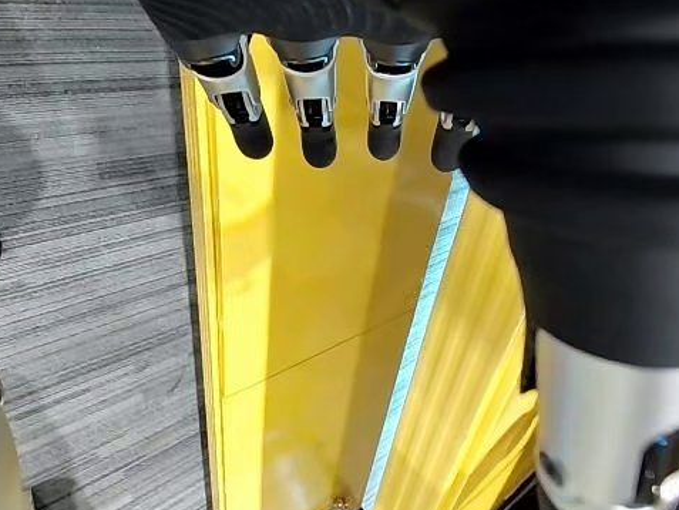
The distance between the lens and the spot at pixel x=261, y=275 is 662mm.
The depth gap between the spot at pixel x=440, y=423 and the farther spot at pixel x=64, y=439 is 575mm.
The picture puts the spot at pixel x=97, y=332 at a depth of 782mm.
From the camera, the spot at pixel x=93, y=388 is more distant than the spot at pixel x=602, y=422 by 757mm.
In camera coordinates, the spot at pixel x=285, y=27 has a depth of 88mm.
